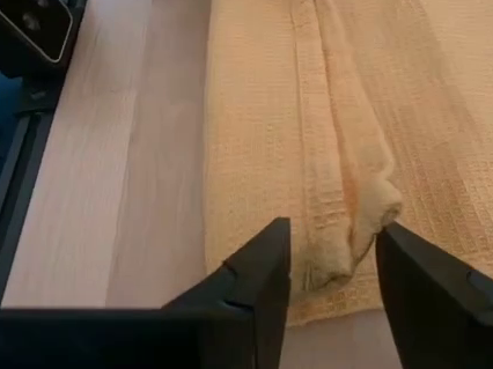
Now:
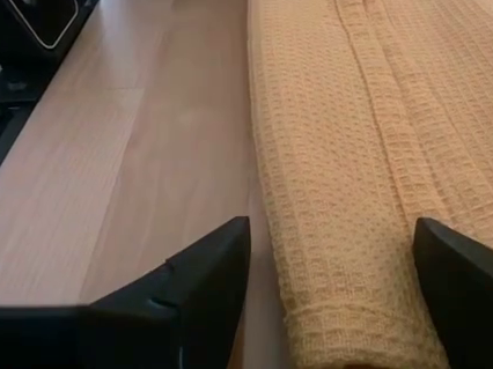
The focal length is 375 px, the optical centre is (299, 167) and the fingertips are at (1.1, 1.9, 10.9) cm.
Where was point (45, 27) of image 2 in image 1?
[50, 44]
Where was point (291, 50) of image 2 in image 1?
[242, 54]
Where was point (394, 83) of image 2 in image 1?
[326, 86]
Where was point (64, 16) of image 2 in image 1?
[62, 28]
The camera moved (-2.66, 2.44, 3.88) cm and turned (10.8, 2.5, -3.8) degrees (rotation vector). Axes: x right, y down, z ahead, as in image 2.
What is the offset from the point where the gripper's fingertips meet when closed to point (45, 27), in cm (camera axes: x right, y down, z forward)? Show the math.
In image 1: (50, 44)
Lens distortion: small
With the camera's turn undone = (50, 44) rotated by (-10.8, -2.5, 3.8) degrees = (45, 100)
Shift in y = 100 - 27 = 73 px
Pixels from centre = 100 - 167 = -67 px
Depth = (focal length × move down - pixels from centre × move ahead) / shift = (375 × 2.44 - (-67) × 3.88) / 73 = (915 - (-259.96)) / 73 = 1174.96 / 73 = 16.1 cm
Right of the camera = (x - centre x) × depth / focal length = (45 - 299) × 16.1 / 375 = -10.9 cm
Down from the camera = (y - centre y) × depth / focal length = (27 - 167) × 16.1 / 375 = -6.0 cm
From the fingertips = (right, down, depth) - fingertips = (-10.9, -6.0, 16.1) - (1.1, 1.9, 10.9) = (-12.0, -7.9, 5.2) cm
Would closing now pinch that exact spot? no
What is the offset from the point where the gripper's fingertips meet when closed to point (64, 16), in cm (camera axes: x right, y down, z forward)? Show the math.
In image 1: (62, 28)
Lens distortion: small
With the camera's turn undone = (62, 28) rotated by (-10.8, -2.5, 3.8) degrees = (59, 86)
Shift in y = 86 - 16 = 70 px
Pixels from centre = 86 - 167 = -81 px
Depth = (focal length × move down - pixels from centre × move ahead) / shift = (375 × 2.44 - (-81) × 3.88) / 70 = (915 - (-314.28)) / 70 = 1229.28 / 70 = 17.6 cm
Right of the camera ≈ -11.2 cm
Down from the camera ≈ -7.2 cm
From the fingertips = (right, down, depth) - fingertips = (-11.2, -7.2, 17.6) - (1.1, 1.9, 10.9) = (-12.3, -9.1, 6.7) cm
Would closing now pinch that exact spot? no
